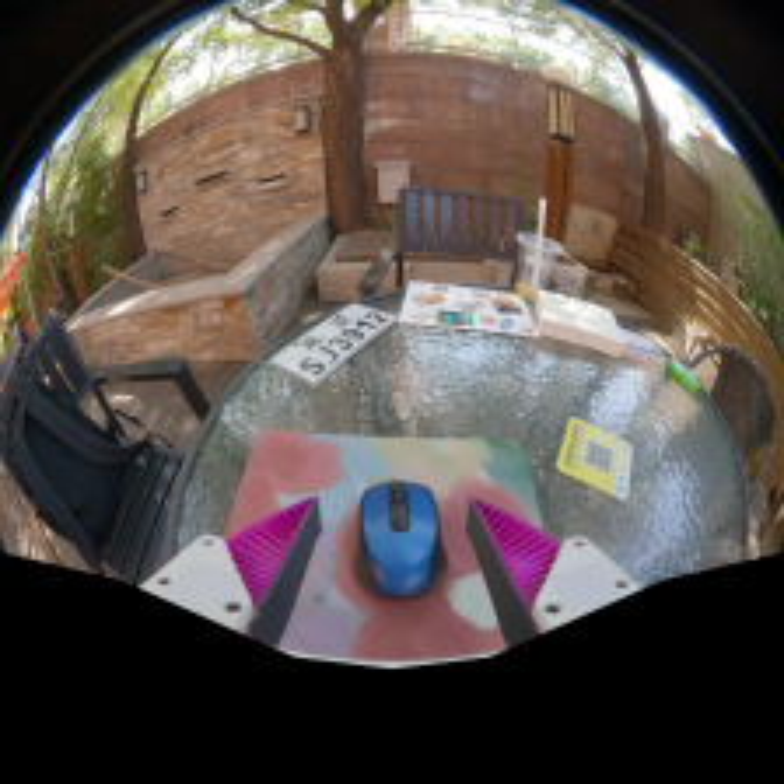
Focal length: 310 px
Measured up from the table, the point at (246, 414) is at 0 centimeters.
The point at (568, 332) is 2 centimeters above the table.
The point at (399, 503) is 3 centimeters above the table.
